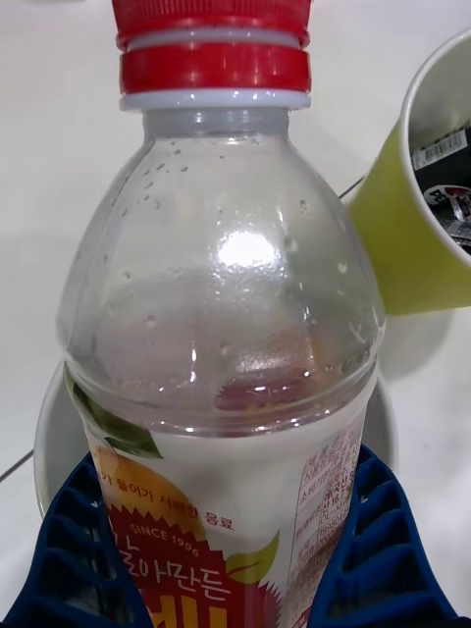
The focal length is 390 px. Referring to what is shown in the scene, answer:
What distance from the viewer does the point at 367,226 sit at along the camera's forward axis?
1.113 ft

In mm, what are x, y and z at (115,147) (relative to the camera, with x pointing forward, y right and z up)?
(475, -147, 209)

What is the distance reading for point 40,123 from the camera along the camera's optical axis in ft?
1.542

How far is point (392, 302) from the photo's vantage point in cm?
40.7

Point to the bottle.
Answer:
[221,294]

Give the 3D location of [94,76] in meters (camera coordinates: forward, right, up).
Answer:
(0.485, -0.177, 0.305)

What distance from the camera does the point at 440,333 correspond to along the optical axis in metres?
0.474

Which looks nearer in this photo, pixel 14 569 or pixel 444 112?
pixel 444 112

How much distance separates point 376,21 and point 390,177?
41.5 centimetres

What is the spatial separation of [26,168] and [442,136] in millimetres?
450

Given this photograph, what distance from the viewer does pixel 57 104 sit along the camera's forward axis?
1.561 ft

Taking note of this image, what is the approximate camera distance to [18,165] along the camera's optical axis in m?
0.460

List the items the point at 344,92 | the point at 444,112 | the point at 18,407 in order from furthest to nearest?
the point at 344,92, the point at 18,407, the point at 444,112

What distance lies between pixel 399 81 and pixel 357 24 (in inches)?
4.09

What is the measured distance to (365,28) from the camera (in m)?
0.536

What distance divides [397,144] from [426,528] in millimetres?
415

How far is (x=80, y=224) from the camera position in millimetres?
459

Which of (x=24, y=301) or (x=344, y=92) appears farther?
(x=344, y=92)
